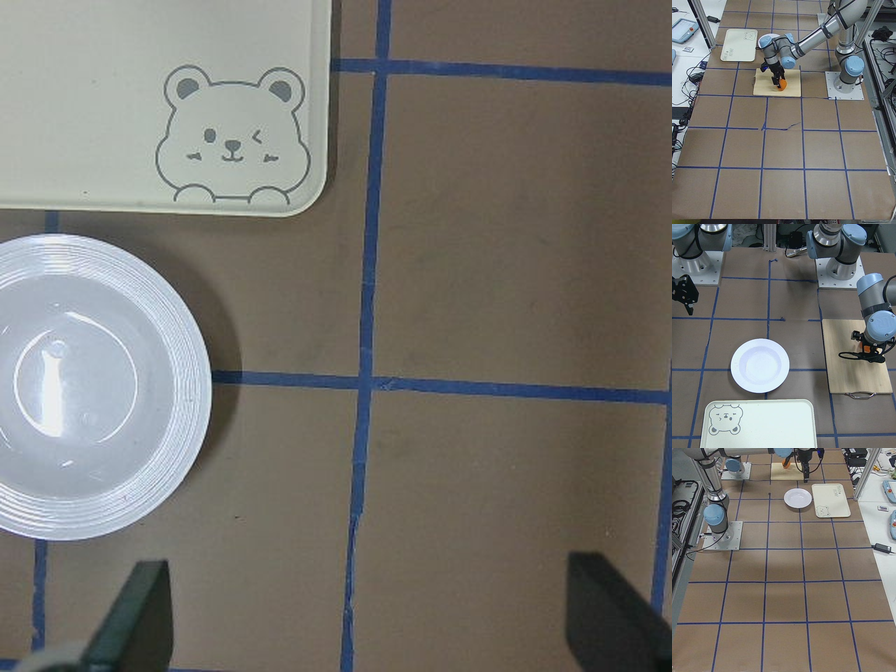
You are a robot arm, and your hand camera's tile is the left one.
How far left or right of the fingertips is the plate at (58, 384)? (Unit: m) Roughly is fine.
left: 0.21 metres

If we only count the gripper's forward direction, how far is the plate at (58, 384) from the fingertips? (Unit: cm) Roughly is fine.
34 centimetres

